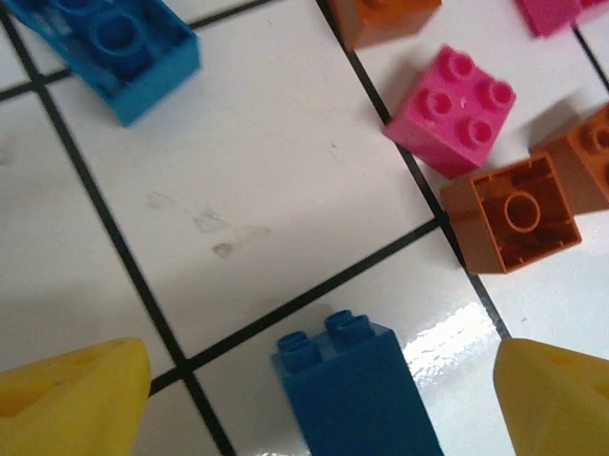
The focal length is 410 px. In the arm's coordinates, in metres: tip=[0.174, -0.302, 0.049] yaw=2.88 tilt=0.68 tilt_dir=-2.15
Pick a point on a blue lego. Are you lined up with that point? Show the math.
Blue lego: at (349, 387)
Going straight down, the gripper lands at: (307, 350)
Gap right in the image ≈ 0.010 m
Gap up in the image ≈ -0.009 m
Image right, in the arm's axes = (cos(yaw), sin(yaw)) = (cos(2.88), sin(2.88)) = (-0.966, 0.259)
Image up, in the arm's axes = (-sin(yaw), cos(yaw)) = (-0.259, -0.966)
Move = gap right × image right + gap up × image up = 0.010 × (-0.966, 0.259) + (-0.009) × (-0.259, -0.966) = (-0.007, 0.011) m
Goal = tip + move = (0.174, -0.302) + (-0.007, 0.011) = (0.167, -0.291) m
Length of the move = √((-0.007)² + 0.011²) = 0.013 m
Lined up (within 0.02 m)? 0.013 < 0.02, so yes
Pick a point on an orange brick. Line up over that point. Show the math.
Orange brick: at (600, 156)
Going straight down, the gripper lands at: (307, 350)
Gap right in the image ≈ 0.107 m
Gap up in the image ≈ 0.061 m
Image right, in the arm's axes = (cos(yaw), sin(yaw)) = (cos(2.88), sin(2.88)) = (-0.966, 0.259)
Image up, in the arm's axes = (-sin(yaw), cos(yaw)) = (-0.259, -0.966)
Move = gap right × image right + gap up × image up = 0.107 × (-0.966, 0.259) + 0.061 × (-0.259, -0.966) = (-0.119, -0.031) m
Goal = tip + move = (0.174, -0.302) + (-0.119, -0.031) = (0.055, -0.333) m
Length of the move = √((-0.119)² + (-0.031)²) = 0.123 m
Lined up already (within 0.02 m)? 0.123 ≥ 0.02, so no
